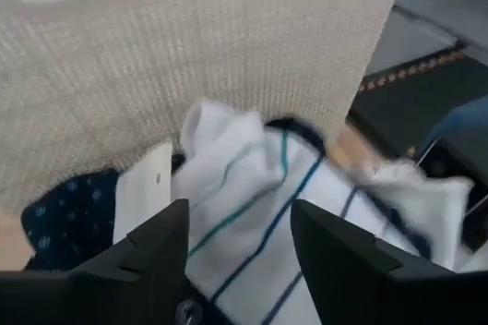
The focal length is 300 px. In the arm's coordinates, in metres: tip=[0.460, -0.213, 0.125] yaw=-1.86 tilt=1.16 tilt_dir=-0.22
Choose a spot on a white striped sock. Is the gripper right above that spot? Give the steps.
White striped sock: at (258, 214)
Going straight down, the gripper lands at: (244, 226)
Error right in the image ≈ 0.006 m
Error up in the image ≈ 0.005 m
Image right, in the arm's axes = (cos(yaw), sin(yaw)) = (cos(-1.86), sin(-1.86)) = (-0.285, -0.958)
Image up, in the arm's axes = (-sin(yaw), cos(yaw)) = (0.958, -0.285)
Move = error right · image right + error up · image up = 0.006 · (-0.285, -0.958) + 0.005 · (0.958, -0.285) = (0.003, -0.007) m
New position = tip + move = (0.460, -0.213) + (0.003, -0.007) = (0.463, -0.220) m
Length of the move = √(0.003² + (-0.007)²) = 0.008 m
Lined up (within 0.02 m)? 0.008 < 0.02, so yes
